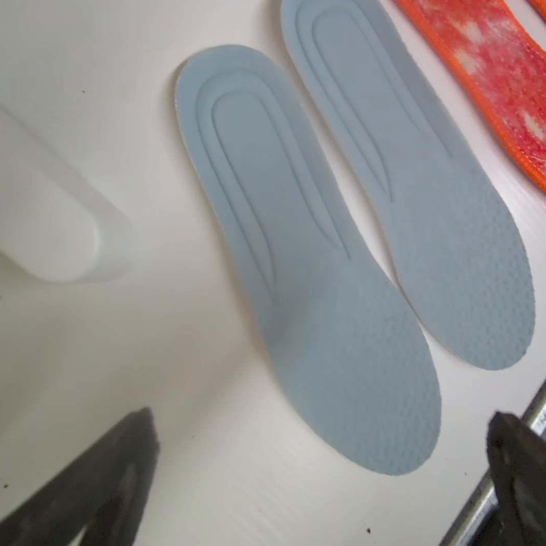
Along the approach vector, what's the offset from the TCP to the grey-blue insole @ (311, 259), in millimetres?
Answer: About 107 mm along the axis.
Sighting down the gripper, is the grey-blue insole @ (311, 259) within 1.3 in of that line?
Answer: Yes
